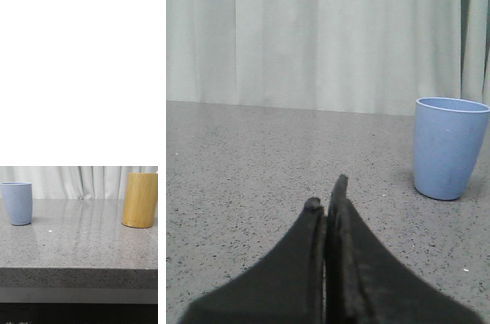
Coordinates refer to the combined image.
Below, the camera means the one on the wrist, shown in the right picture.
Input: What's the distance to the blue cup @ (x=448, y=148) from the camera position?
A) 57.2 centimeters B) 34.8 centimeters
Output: B
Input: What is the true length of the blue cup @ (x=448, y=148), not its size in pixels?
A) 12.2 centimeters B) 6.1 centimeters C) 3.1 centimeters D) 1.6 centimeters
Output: A
